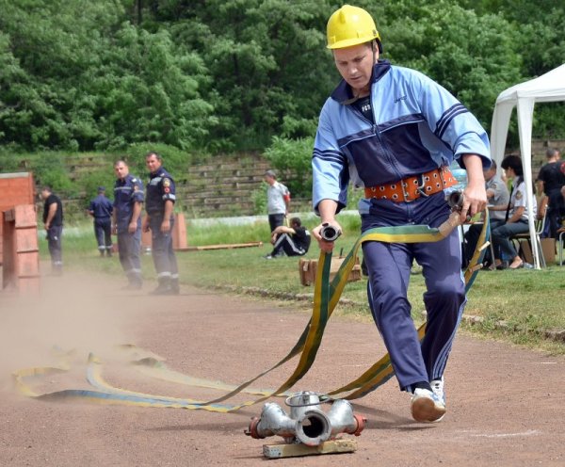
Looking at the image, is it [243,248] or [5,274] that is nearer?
[5,274]

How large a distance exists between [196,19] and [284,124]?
761cm

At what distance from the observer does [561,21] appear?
65.9m

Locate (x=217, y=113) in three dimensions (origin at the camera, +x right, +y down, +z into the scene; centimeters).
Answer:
(-325, -596, 6266)

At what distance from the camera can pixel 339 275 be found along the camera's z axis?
659 centimetres

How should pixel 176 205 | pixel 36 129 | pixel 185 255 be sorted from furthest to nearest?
pixel 36 129, pixel 176 205, pixel 185 255

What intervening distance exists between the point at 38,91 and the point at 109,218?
2614cm

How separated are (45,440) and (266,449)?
1.42 m

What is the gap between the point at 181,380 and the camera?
845cm

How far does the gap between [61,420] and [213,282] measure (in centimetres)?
1317

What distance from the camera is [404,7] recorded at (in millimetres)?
68062

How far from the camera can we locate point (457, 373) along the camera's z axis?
27.3ft

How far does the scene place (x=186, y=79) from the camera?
59219mm

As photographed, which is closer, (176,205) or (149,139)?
(176,205)

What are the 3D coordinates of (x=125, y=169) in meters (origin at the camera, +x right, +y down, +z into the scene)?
(-2.44, -1.00, 19.61)

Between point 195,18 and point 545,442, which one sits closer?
point 545,442

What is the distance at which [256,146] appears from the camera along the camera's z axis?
2366 inches

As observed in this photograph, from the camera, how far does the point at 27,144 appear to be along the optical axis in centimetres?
5900

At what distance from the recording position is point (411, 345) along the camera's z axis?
611 cm

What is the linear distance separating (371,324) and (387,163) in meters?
6.05

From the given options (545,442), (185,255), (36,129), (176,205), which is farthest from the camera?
(36,129)

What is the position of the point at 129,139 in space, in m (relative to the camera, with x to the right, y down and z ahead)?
(-7.11, -4.35, 58.62)

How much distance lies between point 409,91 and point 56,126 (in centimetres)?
5268
